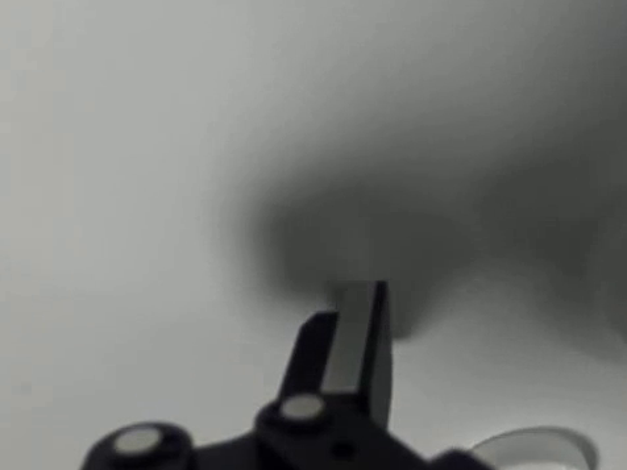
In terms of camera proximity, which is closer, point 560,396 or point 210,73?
point 210,73

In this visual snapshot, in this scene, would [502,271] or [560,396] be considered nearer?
[502,271]

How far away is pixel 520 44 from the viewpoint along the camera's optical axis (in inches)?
4.97

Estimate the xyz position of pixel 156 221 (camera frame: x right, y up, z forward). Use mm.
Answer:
(-24, 2, 145)

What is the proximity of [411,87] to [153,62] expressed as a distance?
1.41 inches

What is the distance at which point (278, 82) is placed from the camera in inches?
5.10

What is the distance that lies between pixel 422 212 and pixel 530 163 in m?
0.02

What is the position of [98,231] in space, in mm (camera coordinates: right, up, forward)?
(-32, 1, 146)

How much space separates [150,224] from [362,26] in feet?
0.15

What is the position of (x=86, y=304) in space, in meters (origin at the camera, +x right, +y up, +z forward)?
(-0.036, -0.011, 0.155)

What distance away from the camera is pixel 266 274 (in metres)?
0.15

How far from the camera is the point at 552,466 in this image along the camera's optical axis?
0.625ft

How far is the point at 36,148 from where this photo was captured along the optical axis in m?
0.14

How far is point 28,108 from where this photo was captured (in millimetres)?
132

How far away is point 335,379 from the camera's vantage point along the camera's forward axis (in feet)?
0.41

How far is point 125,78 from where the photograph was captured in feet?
0.42

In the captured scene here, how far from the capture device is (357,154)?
0.453ft

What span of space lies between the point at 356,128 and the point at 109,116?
0.113 ft

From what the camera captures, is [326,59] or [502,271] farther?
[502,271]

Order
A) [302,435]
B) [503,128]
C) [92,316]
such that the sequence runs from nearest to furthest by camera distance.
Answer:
[302,435] → [503,128] → [92,316]

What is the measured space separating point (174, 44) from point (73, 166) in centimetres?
2.6

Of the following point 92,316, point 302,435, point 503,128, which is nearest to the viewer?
point 302,435
